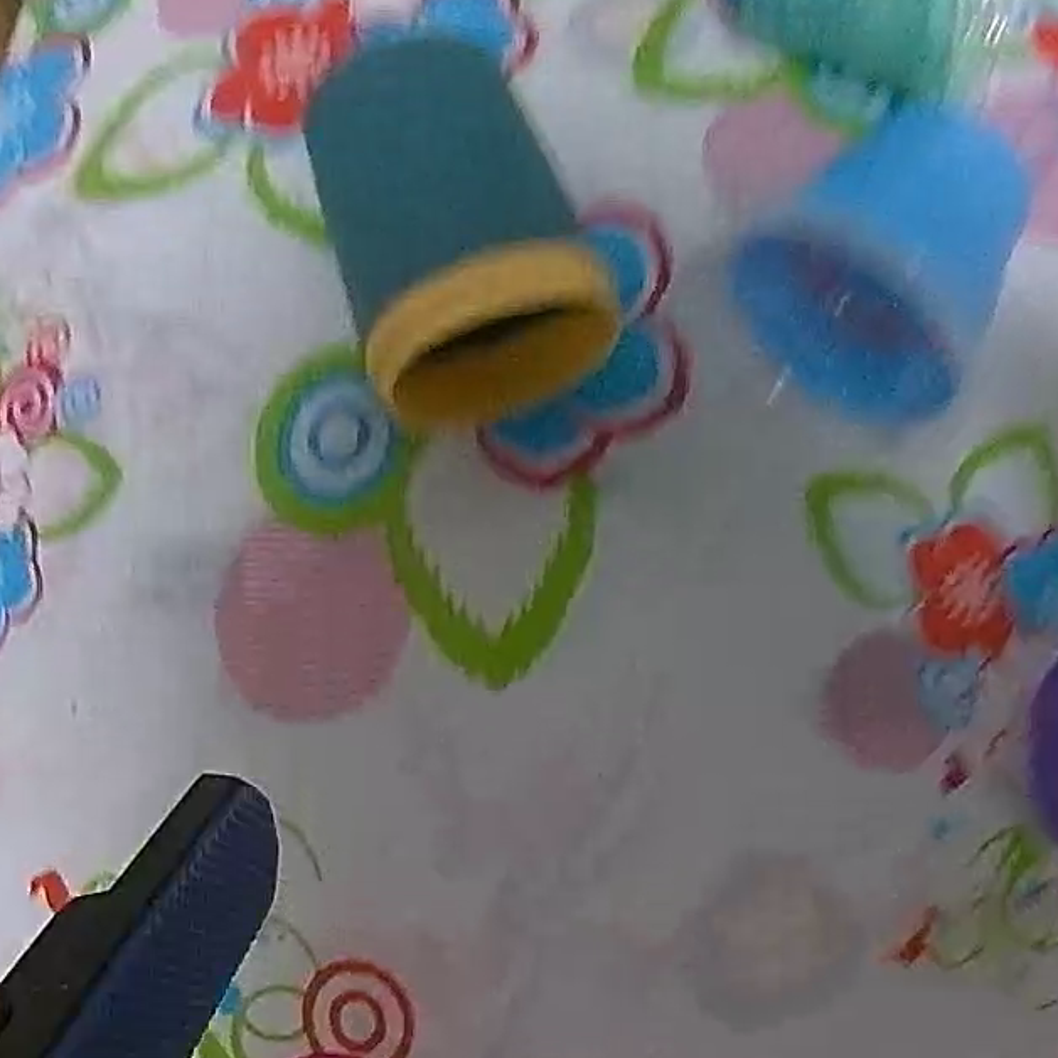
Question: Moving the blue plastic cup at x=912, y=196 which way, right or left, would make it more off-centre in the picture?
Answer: Right

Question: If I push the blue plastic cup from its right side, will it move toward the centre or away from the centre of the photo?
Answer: Toward the centre

